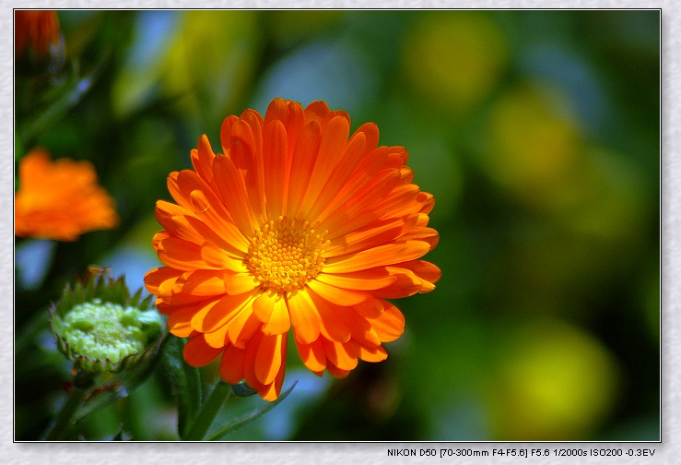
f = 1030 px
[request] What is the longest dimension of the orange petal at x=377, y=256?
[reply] 0.022 m
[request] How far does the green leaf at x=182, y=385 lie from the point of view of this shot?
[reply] 0.212 m
